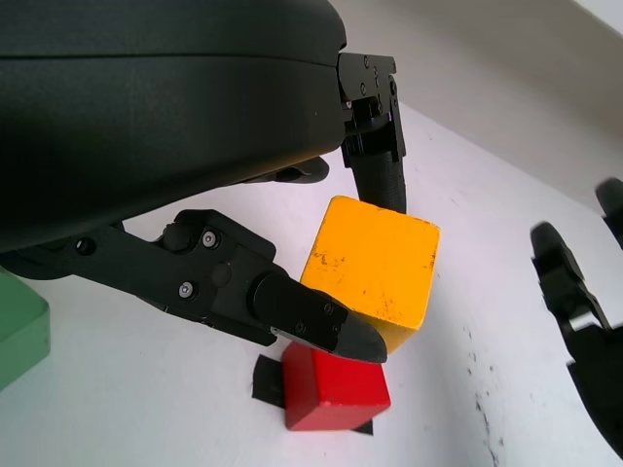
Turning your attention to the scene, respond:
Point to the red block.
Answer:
(333, 390)

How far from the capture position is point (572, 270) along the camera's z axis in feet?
0.77

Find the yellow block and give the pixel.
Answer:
[373,272]

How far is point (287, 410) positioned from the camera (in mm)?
238

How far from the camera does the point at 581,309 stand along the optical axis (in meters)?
0.23

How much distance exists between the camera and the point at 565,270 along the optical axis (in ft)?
0.77
